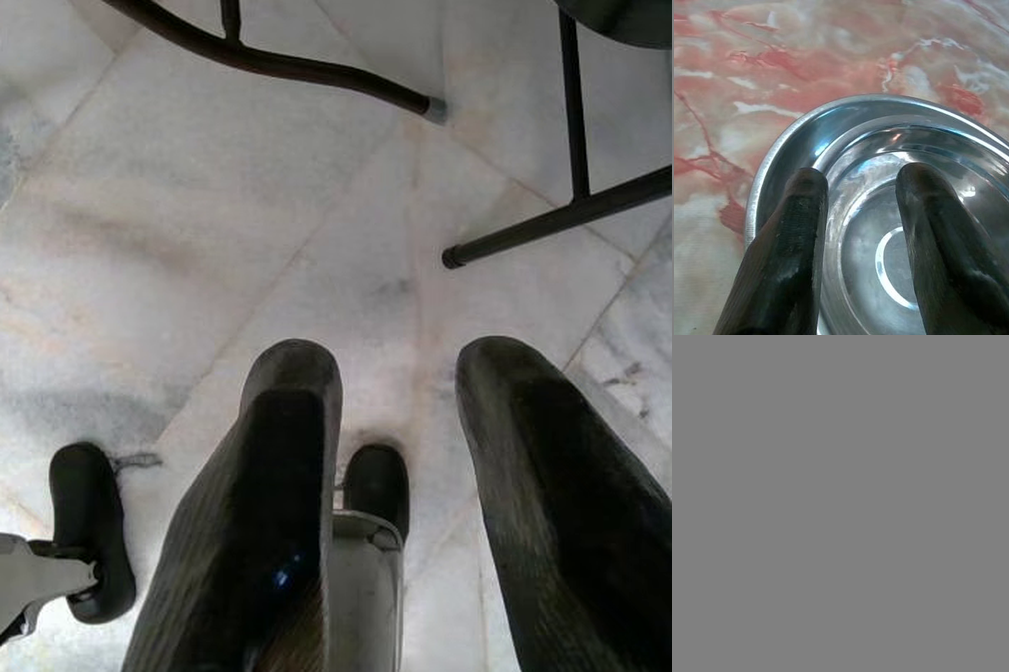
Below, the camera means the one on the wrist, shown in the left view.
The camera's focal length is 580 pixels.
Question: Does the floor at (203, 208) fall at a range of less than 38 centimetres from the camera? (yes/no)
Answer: No

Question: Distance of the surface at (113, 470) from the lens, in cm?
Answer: ~67.5 centimetres

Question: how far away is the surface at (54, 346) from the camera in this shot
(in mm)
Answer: ~692 millimetres

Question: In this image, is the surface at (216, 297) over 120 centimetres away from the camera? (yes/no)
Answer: No

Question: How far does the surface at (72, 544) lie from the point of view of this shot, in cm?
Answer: ~62.3 centimetres

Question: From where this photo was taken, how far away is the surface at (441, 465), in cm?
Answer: ~63.9 centimetres

